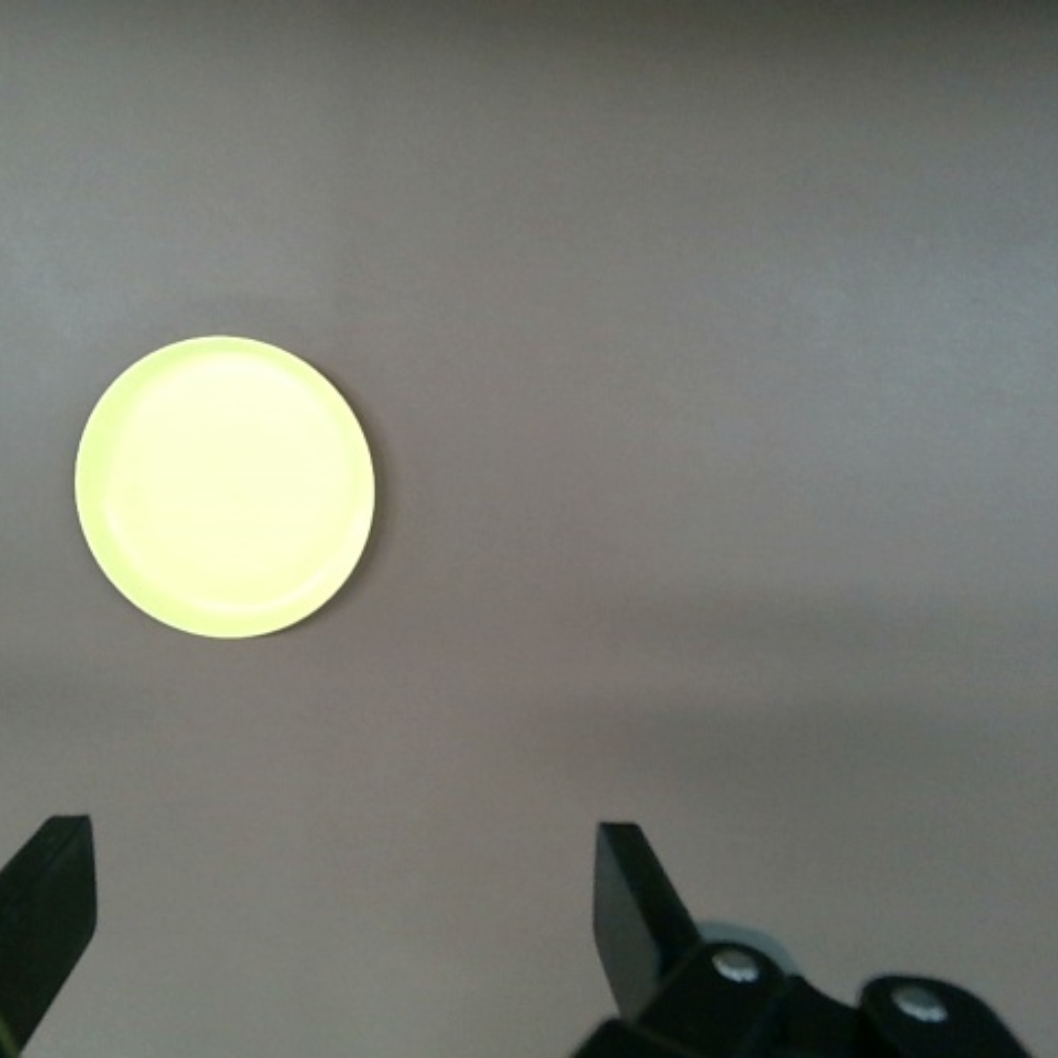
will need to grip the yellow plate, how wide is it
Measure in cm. ~18.6 cm
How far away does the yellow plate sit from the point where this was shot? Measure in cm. ~53.8 cm
